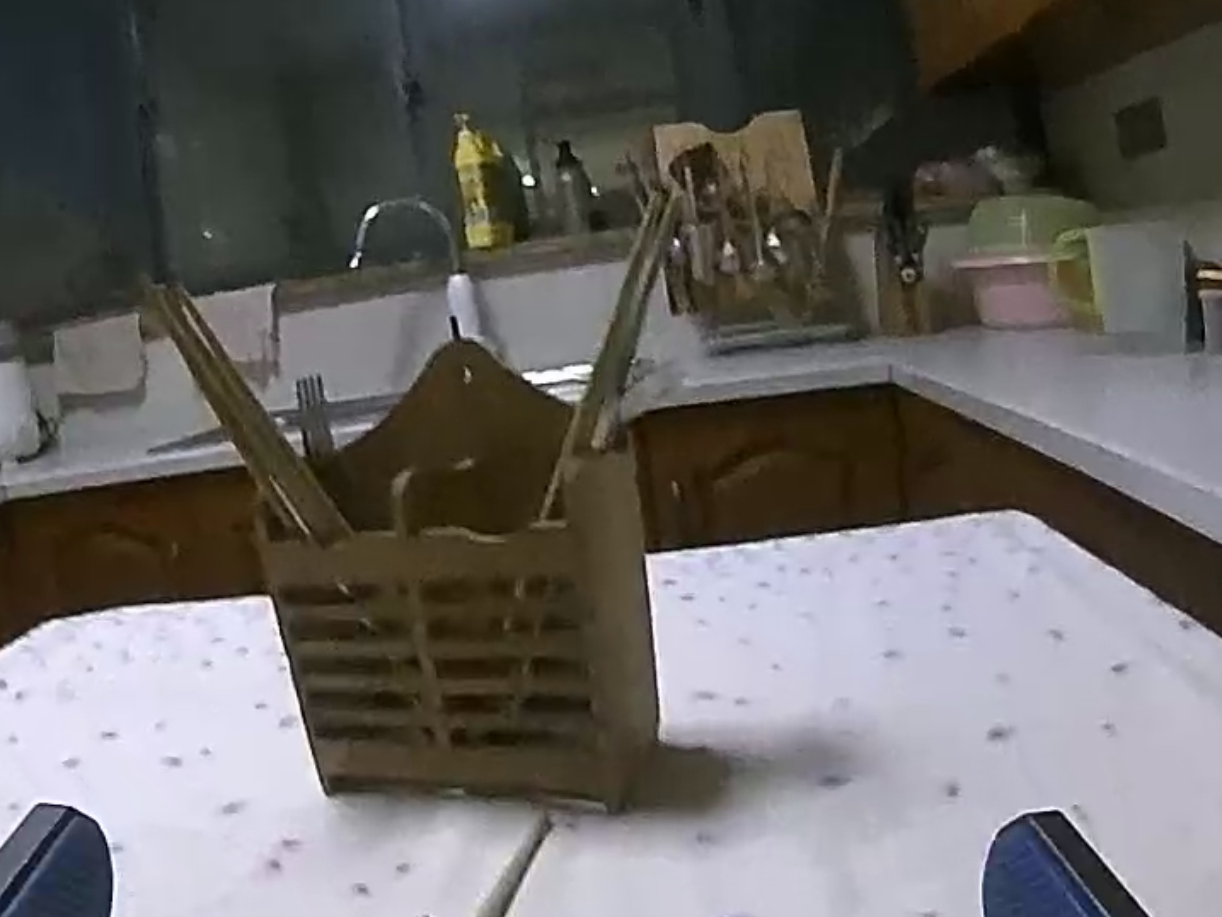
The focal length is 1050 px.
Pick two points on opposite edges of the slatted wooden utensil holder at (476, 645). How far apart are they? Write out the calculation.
True span ≈ 18.5 cm
Edges: (434, 359), (474, 791)
Apparent span = sqrt((474 - 434)^2 + (791 - 359)^2) = 434 px
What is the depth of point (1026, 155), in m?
1.870
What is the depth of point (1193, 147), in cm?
131.4
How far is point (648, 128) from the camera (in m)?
2.031
